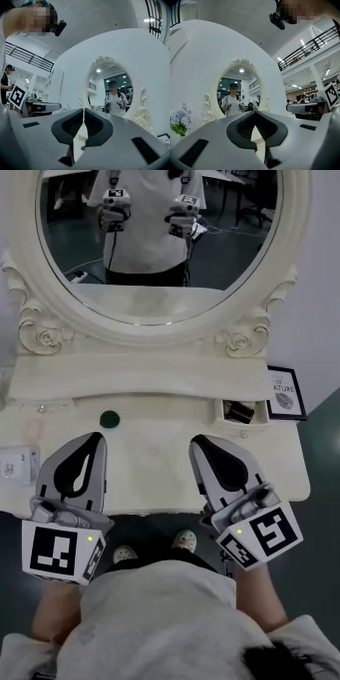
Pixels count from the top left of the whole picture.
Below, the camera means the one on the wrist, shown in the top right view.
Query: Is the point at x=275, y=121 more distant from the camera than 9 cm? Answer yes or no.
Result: No.
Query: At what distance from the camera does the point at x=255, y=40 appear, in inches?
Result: Its depth is about 119.7 in.
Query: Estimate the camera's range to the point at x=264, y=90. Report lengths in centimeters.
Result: The depth is 57.3 cm.
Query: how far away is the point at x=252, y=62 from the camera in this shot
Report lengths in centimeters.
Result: Depth: 65.0 cm.
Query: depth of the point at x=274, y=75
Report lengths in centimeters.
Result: It's roughly 89.9 cm from the lens.
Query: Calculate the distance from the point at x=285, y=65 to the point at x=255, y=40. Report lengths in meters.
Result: About 2.833 m.
